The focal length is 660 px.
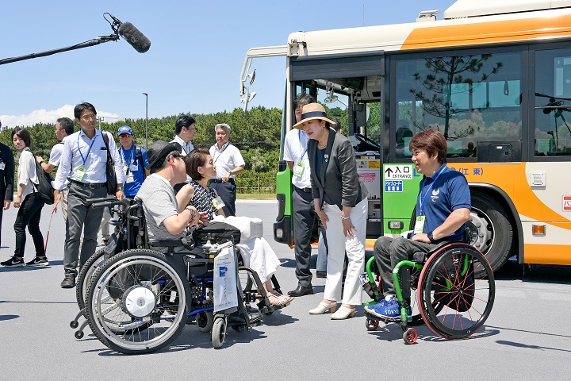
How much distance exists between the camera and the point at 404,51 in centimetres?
796

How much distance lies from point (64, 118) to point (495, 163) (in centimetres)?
567

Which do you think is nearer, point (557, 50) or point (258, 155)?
point (557, 50)

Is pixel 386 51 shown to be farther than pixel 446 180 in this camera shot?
Yes

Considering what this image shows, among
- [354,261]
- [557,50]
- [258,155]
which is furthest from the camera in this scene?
[258,155]

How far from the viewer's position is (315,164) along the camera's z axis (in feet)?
19.7

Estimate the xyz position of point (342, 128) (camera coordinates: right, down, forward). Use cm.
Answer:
(83, -91, 975)

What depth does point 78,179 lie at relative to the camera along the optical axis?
286 inches

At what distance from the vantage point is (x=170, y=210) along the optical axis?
4.85 meters

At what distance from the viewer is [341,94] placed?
9.70 metres

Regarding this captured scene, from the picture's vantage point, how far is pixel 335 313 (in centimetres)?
586

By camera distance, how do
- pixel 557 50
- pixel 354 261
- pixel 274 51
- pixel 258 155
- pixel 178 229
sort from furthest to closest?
1. pixel 258 155
2. pixel 274 51
3. pixel 557 50
4. pixel 354 261
5. pixel 178 229

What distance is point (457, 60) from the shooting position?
7758 millimetres

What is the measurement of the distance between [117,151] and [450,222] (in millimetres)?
4190

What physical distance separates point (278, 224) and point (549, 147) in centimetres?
332

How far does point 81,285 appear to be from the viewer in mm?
5363

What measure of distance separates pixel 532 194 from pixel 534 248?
59 cm

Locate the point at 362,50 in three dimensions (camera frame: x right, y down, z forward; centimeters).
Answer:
(94, -171, 813)

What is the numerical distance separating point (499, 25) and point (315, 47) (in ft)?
7.29

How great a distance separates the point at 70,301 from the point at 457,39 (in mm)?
5151

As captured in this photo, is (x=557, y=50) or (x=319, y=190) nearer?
(x=319, y=190)

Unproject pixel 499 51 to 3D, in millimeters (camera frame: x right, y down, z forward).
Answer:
(2424, -1578, 7539)

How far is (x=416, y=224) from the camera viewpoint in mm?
5301
